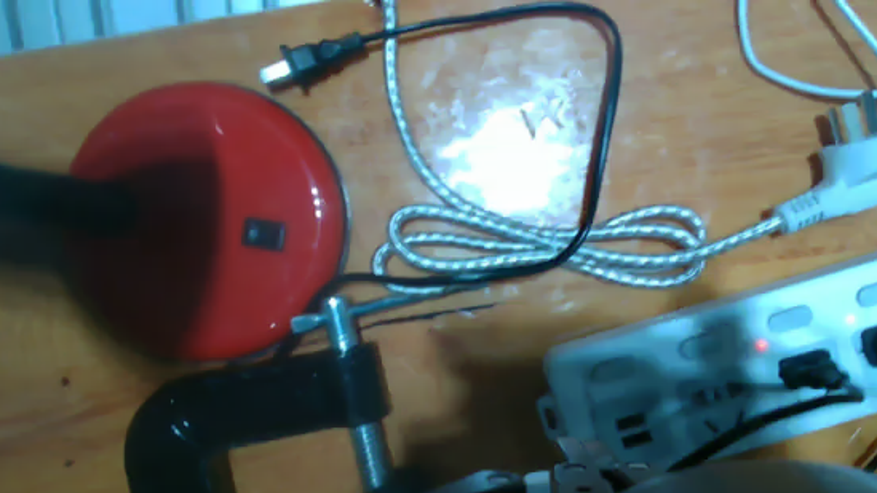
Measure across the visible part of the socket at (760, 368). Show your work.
True size ≈ 6.8 cm
Opposite edges: (739, 295), (781, 439)
Apparent size = √((781 − 739)² + (439 − 295)²) = 150 px
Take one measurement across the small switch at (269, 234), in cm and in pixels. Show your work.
True size ≈ 2.0 cm
Opposite edges: (243, 231), (284, 237)
Apparent size = √((284 − 243)² + (237 − 231)²) = 41 px
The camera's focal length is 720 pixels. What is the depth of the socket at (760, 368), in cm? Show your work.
Depth = focal length × true size / apparent size = 720 × 6.8 / 150 = 32.6 cm
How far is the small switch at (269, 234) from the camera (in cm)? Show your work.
Depth = focal length × true size / apparent size = 720 × 2.0 / 41 = 35.1 cm
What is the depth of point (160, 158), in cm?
34.7
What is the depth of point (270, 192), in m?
0.343
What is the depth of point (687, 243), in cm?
34.1
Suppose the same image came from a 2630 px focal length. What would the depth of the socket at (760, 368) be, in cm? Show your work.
Depth = focal length × true size / apparent size = 2630 × 6.8 / 150 = 119.2 cm
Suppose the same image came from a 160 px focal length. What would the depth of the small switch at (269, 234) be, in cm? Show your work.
Depth = focal length × true size / apparent size = 160 × 2.0 / 41 = 7.8 cm
